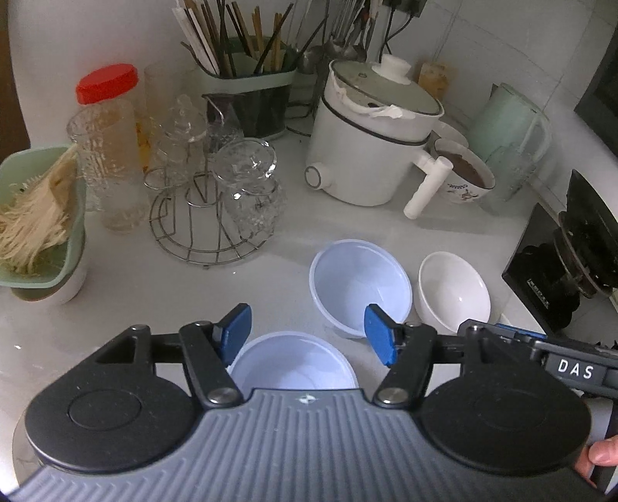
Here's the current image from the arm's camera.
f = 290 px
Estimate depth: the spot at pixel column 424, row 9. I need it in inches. ~23.0 in.
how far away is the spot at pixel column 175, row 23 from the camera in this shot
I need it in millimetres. ~304 mm.
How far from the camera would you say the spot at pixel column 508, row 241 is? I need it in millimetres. ~514 mm.
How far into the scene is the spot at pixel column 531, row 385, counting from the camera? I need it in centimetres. ~5.1 cm.
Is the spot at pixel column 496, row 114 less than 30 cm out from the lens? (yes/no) No.
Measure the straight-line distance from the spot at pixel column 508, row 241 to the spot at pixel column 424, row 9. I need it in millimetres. ~685 mm.
